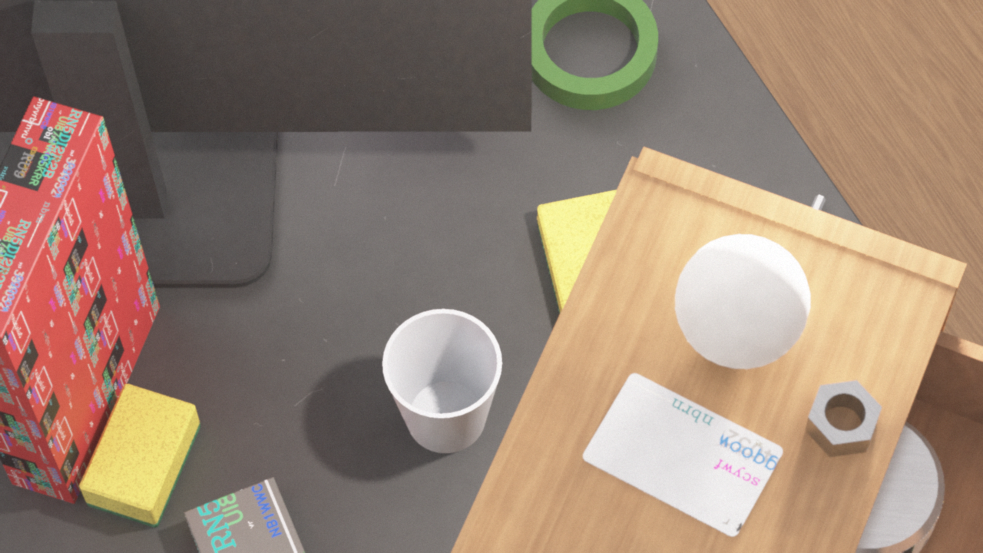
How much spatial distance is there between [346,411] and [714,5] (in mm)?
1167

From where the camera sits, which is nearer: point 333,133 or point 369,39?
point 369,39

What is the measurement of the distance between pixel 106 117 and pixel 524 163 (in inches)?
13.52

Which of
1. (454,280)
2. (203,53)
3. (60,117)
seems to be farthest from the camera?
(454,280)

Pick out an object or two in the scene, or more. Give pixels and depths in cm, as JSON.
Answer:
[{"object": "ball", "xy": [742, 301], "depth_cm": 123.8}, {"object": "card", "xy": [683, 455], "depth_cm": 127.1}]

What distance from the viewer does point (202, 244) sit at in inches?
76.59

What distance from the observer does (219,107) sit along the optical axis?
185.6 cm

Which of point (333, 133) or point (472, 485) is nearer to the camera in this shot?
point (472, 485)

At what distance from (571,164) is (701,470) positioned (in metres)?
0.740

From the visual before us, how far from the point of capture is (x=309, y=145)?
1.994 meters

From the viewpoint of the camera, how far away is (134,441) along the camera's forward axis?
6.055ft

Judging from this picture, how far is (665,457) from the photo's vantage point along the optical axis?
1270mm

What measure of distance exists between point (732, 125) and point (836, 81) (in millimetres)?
911

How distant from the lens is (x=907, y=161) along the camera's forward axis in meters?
2.834

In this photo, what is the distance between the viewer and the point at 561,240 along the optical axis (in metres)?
1.923

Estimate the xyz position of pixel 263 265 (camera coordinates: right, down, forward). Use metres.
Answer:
(-0.173, -0.008, 1.937)

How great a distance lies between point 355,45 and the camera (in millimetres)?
1777

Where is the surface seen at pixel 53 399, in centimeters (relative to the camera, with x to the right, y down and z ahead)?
(-29.8, 8.4, 174.4)
